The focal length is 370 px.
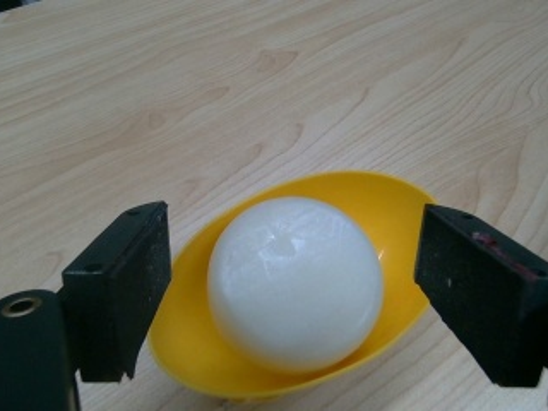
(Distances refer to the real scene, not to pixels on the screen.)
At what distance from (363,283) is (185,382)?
0.068 m

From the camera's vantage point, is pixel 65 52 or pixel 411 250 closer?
pixel 411 250

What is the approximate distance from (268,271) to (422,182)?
0.483ft

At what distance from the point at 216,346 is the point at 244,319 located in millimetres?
27

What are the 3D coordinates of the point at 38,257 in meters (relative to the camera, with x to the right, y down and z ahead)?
(-0.126, 0.028, 0.192)

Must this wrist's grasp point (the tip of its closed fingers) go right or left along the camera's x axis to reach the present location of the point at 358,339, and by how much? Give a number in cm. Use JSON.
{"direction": "right", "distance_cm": 2.4}

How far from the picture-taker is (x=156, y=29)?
29.8cm

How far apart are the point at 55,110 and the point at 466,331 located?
0.268 m

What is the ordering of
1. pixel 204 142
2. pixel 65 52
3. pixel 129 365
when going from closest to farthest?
pixel 129 365, pixel 204 142, pixel 65 52

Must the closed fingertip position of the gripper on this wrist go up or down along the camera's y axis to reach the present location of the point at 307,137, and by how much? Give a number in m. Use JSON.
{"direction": "up", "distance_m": 0.053}

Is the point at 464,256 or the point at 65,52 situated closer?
the point at 464,256

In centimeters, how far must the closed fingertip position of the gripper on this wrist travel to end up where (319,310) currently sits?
3.1

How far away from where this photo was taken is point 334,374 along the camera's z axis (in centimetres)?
12.6

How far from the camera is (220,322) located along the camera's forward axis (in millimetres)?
132

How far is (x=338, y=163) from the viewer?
9.42 inches

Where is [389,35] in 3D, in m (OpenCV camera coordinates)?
(0.096, -0.143, 0.314)

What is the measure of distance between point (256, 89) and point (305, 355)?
7.87 inches

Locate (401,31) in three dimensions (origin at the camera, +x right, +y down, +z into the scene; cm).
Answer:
(10.8, -14.7, 31.8)

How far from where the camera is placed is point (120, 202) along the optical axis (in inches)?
8.38

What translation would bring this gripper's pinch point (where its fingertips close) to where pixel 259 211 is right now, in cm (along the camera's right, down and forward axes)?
(-1.0, -0.5, 3.0)

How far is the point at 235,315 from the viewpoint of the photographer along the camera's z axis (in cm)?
12.6

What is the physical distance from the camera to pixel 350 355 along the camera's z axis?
13.3cm

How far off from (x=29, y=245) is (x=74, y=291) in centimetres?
16.3

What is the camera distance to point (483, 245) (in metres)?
0.079

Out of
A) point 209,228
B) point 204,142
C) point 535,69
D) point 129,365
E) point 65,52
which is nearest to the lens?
point 129,365

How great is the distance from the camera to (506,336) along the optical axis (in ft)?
0.237

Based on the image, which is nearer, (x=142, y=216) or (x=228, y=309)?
(x=142, y=216)
